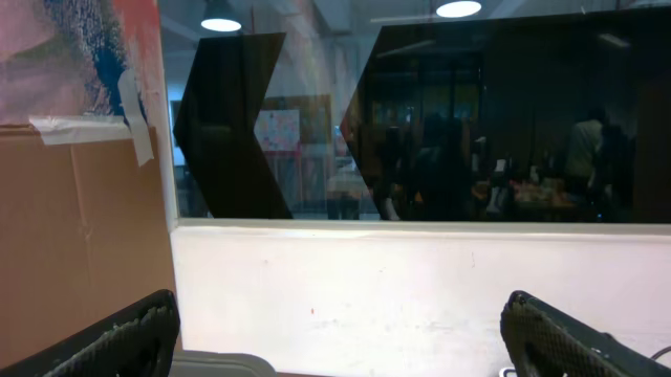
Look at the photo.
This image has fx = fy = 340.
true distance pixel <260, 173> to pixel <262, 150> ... 5 cm
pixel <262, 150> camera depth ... 78 cm
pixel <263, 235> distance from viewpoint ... 79 cm
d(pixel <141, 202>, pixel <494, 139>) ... 75 cm
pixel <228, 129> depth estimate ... 78 cm
